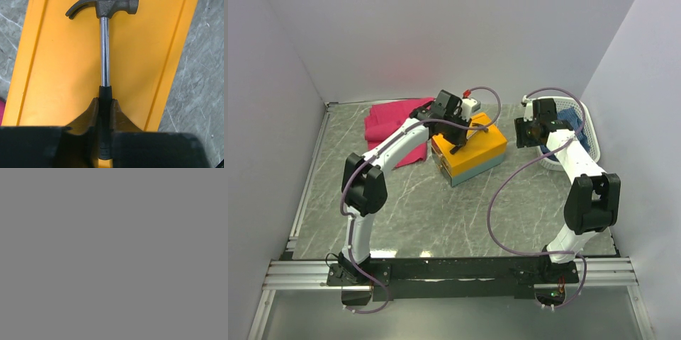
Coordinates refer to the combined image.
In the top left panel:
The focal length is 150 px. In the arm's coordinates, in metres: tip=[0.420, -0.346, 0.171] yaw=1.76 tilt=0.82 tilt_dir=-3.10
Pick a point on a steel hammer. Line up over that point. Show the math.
Steel hammer: pixel (103, 50)
Spot straight below the gripper: (107, 102)
Gap right in the picture ≈ -0.006 m
Gap up in the picture ≈ 0.050 m
Picture right, in the arm's axes = (cos(yaw), sin(yaw)) = (cos(1.76), sin(1.76)) = (-0.188, 0.982)
Picture up, in the arm's axes = (-sin(yaw), cos(yaw)) = (-0.982, -0.188)
Move = gap right × picture right + gap up × picture up = -0.006 × (-0.188, 0.982) + 0.050 × (-0.982, -0.188) = (-0.048, -0.015) m
New position = tip + move = (0.420, -0.346) + (-0.048, -0.015) = (0.372, -0.361) m
Distance to move = √((-0.048)² + (-0.015)²) = 0.050 m
Lined up already (within 0.02 m)? 0.050 ≥ 0.02, so no
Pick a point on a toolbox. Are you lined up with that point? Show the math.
Toolbox: pixel (51, 69)
Spot straight below the gripper: (107, 102)
Gap right in the picture ≈ -0.056 m
Gap up in the picture ≈ 0.032 m
Picture right, in the arm's axes = (cos(yaw), sin(yaw)) = (cos(1.76), sin(1.76)) = (-0.188, 0.982)
Picture up, in the arm's axes = (-sin(yaw), cos(yaw)) = (-0.982, -0.188)
Move = gap right × picture right + gap up × picture up = -0.056 × (-0.188, 0.982) + 0.032 × (-0.982, -0.188) = (-0.021, -0.061) m
New position = tip + move = (0.420, -0.346) + (-0.021, -0.061) = (0.399, -0.407) m
Distance to move = √((-0.021)² + (-0.061)²) = 0.065 m
Lined up (within 0.02 m)? 0.065 ≥ 0.02, so no
